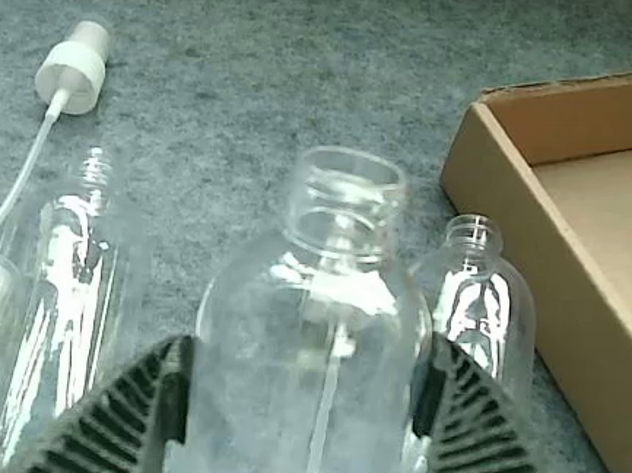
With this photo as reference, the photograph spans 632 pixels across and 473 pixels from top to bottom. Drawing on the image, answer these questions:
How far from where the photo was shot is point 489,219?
230 millimetres

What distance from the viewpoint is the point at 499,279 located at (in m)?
0.199

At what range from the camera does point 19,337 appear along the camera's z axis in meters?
0.192

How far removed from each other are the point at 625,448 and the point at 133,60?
22.7 centimetres

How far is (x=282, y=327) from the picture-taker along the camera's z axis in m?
0.120

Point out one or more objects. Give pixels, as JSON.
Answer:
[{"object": "clear bottle", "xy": [318, 300]}]

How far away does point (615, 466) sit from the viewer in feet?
0.642

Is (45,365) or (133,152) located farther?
(133,152)

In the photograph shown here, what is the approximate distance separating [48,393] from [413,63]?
8.36 inches

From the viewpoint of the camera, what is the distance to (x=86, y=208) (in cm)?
22.4

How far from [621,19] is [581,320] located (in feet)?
0.751

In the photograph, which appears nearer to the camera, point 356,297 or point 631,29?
point 356,297

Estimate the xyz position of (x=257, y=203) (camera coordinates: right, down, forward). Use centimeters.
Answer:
(-2.1, -1.2, 23.9)

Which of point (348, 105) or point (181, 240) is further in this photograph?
point (348, 105)

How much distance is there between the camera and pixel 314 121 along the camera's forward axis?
0.888 ft

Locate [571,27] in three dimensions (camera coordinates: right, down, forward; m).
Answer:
(0.130, -0.107, 0.346)

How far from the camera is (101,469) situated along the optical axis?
0.090 m

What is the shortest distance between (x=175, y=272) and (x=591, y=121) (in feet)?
0.564
